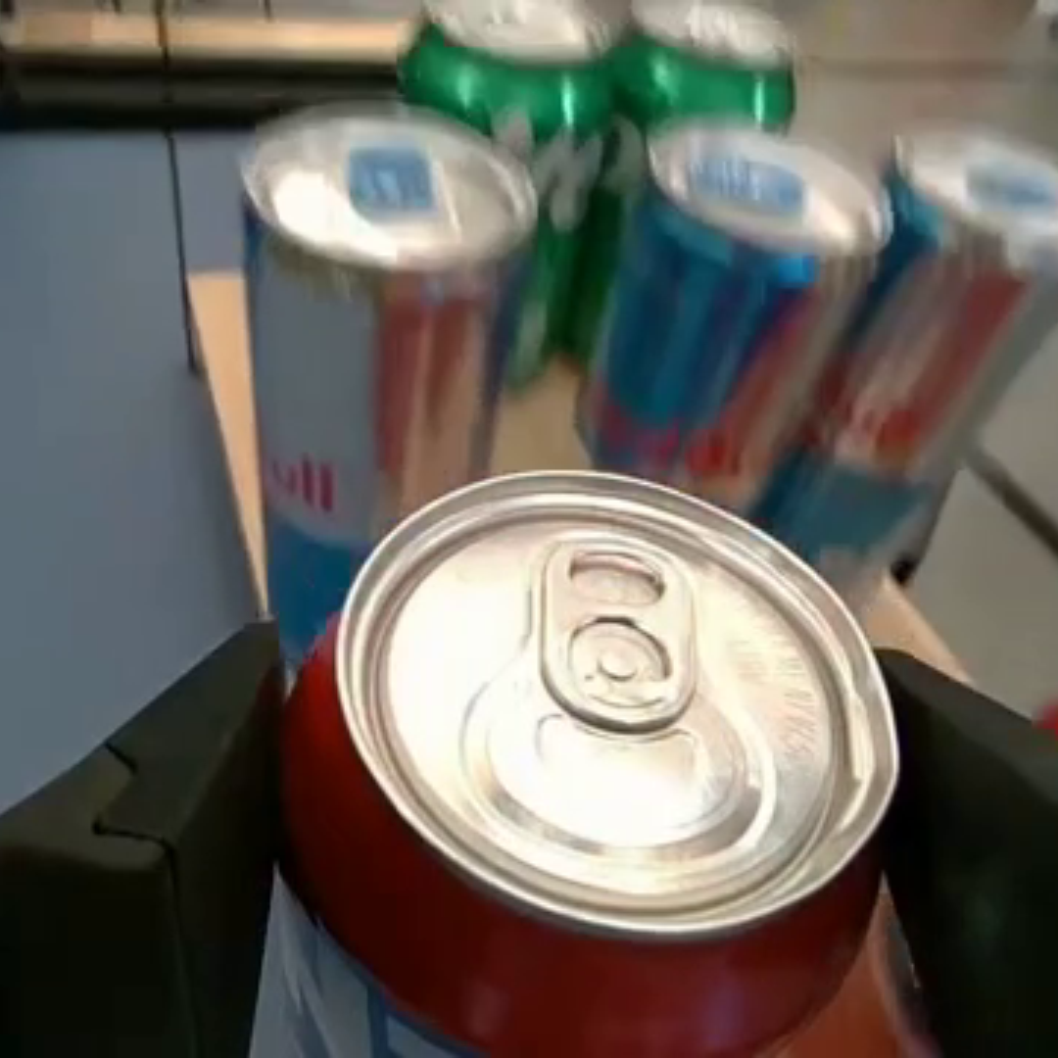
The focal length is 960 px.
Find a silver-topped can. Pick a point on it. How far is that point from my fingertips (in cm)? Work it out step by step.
Where the fingertips would meet: pixel (597, 696), depth ≈ 10.9 cm
Silver-topped can: pixel (389, 207), depth ≈ 16.9 cm
Ahead = object depth − fingertip depth = 16.9 − 10.9 = 6.0 cm
Right of the fingertips ≈ -3.1 cm
Down from the fingertips ≈ -7.6 cm
Total distance = √(ahead² + right² + down²) = √(6.0² + (-3.1)² + (-7.6)²) = 10.2 cm
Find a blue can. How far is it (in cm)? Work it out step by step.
Position in the image: (762, 218)
Edges: (618, 278), (834, 345)
Size in pixels = √((834 − 618)² + (345 − 278)²) = 226 px
Actual size ≈ 4.8 cm
Distance = focal length × actual size ÷ size in pixels = 960 × 4.8 ÷ 226 = 20.4 cm
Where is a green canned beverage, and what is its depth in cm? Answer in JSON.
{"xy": [501, 63], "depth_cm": 25.9}
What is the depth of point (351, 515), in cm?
19.0
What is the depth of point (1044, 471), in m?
1.86
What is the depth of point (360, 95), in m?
0.59
